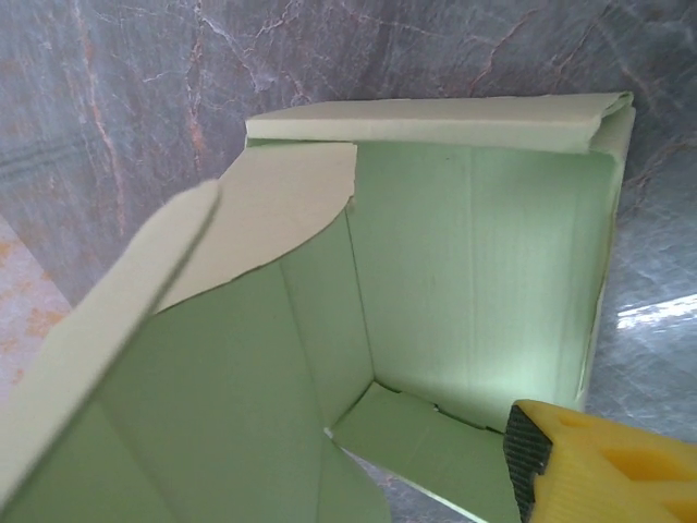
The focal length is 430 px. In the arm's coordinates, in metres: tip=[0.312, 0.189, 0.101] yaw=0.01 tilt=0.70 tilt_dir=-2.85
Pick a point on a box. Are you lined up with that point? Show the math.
Box: at (469, 271)
Where the gripper would land if lowered straight down: (505, 251)
Offset right in the picture ≈ -0.010 m
Offset up in the picture ≈ -0.013 m
Picture right, in the arm's axes = (cos(yaw), sin(yaw)) = (cos(0.01), sin(0.01)) = (1.000, 0.010)
Picture up, in the arm's axes = (-sin(yaw), cos(yaw)) = (-0.010, 1.000)
Move = offset right × picture right + offset up × picture up = -0.010 × (1.000, 0.010) + (-0.013) × (-0.010, 1.000) = (-0.010, -0.013) m
Goal = tip + move = (0.312, 0.189) + (-0.010, -0.013) = (0.302, 0.176) m
Length of the move = √((-0.010)² + (-0.013)²) = 0.016 m
Lined up (within 0.02 m)? 0.016 < 0.02, so yes
